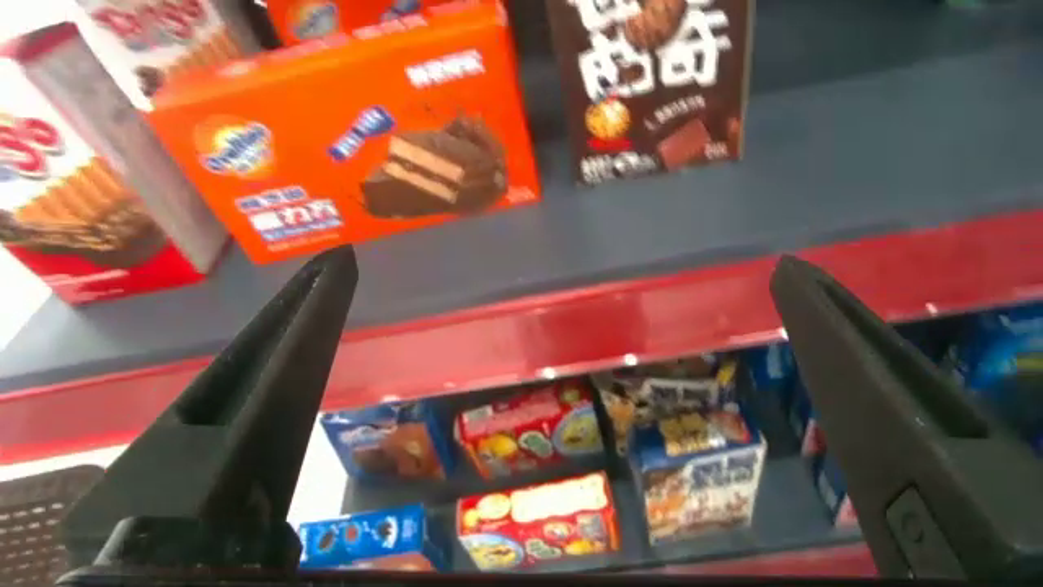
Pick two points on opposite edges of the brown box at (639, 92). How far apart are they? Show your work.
Real span ≈ 8.5 cm
Edges: (564, 92), (745, 92)
Span in the image = 745 - 564 = 181 px
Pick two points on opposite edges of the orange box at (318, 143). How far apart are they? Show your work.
Real span ≈ 16.7 cm
Edges: (187, 174), (519, 97)
Span in the image = √((519 - 187)² + (174 - 97)²) = 341 px
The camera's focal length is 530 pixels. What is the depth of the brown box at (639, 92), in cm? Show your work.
Depth = focal length · real span / span in the image = 530 · 8.5 / 181 = 24.9 cm
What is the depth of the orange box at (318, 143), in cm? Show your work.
Depth = focal length · real span / span in the image = 530 · 16.7 / 341 = 26.0 cm
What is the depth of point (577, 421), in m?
0.563
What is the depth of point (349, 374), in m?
0.257
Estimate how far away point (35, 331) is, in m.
0.296
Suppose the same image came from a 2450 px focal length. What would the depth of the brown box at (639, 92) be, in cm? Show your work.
Depth = focal length · real span / span in the image = 2450 · 8.5 / 181 = 115.1 cm
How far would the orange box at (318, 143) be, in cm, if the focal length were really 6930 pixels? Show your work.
Depth = focal length · real span / span in the image = 6930 · 16.7 / 341 = 339.4 cm
